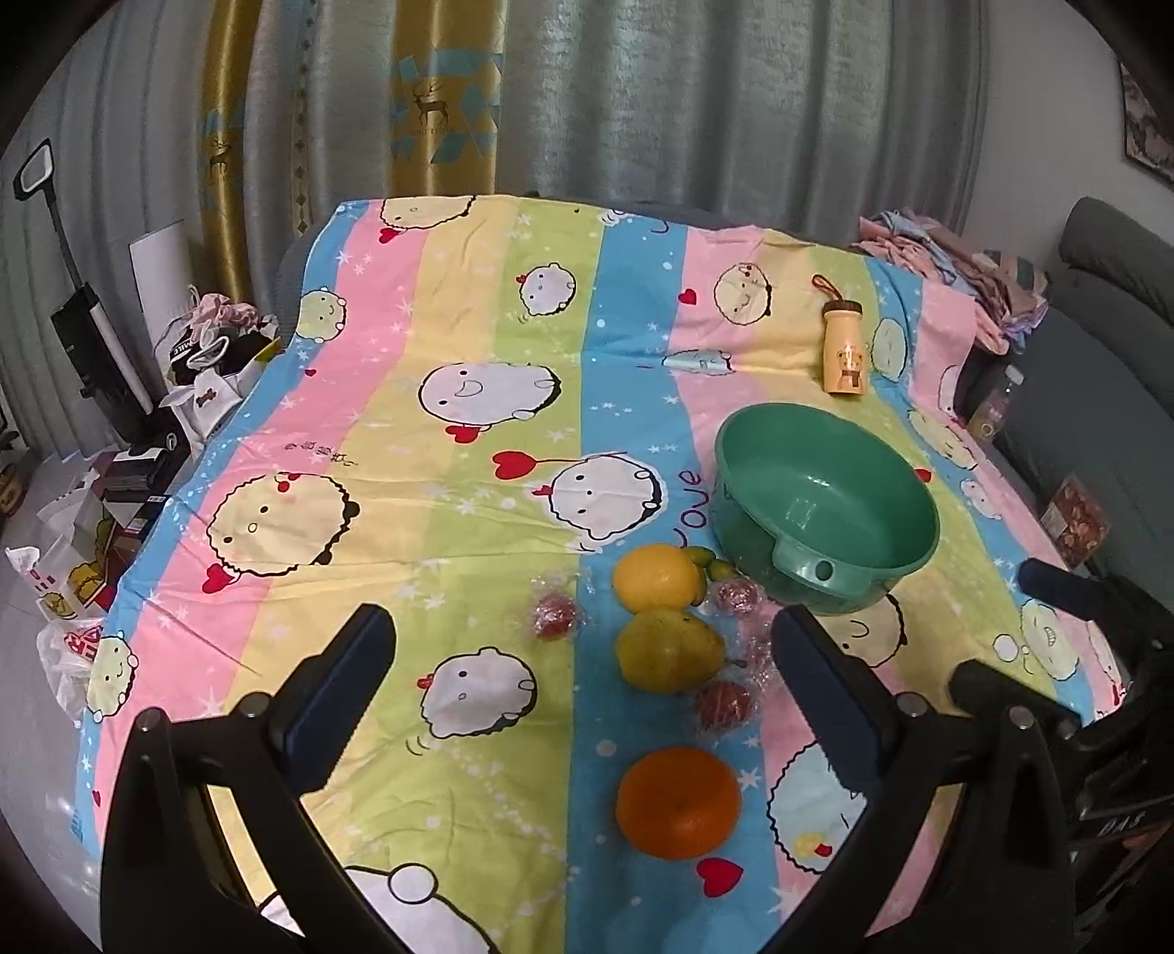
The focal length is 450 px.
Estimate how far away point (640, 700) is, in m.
0.256
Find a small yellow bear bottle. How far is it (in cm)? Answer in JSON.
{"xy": [843, 351], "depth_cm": 55.0}
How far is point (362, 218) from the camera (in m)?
0.531
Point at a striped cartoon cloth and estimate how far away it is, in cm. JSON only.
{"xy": [456, 483], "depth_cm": 39.1}
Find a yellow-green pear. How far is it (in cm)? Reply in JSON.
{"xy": [670, 650], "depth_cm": 23.9}
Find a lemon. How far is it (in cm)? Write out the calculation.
Pixel: (656, 577)
Opposite edges: (612, 581), (703, 574)
Size in pixels = √((703 − 612)² + (581 − 574)²) = 91 px
Actual size ≈ 6.2 cm
Depth = focal length × actual size ÷ size in pixels = 450 × 6.2 ÷ 91 = 30.7 cm
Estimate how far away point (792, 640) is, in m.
0.096
